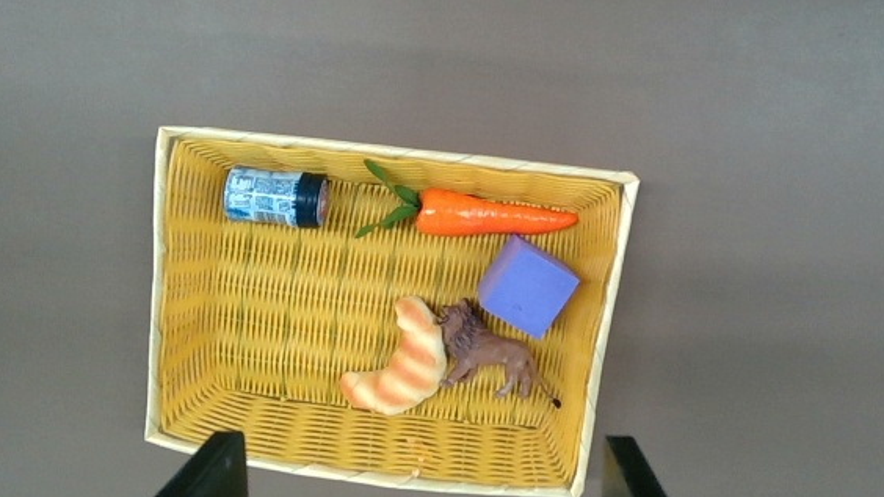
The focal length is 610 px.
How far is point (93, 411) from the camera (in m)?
0.587
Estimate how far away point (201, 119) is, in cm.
54.6
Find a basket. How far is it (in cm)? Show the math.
Position in the image: (267, 311)
Edges: (154, 292), (606, 339)
Apparent size = √((606 - 154)² + (339 - 292)²) = 454 px
True size ≈ 38.2 cm
Distance from the camera = focal length · true size / apparent size = 610 · 38.2 / 454 = 51.3 cm
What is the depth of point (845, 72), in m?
0.538
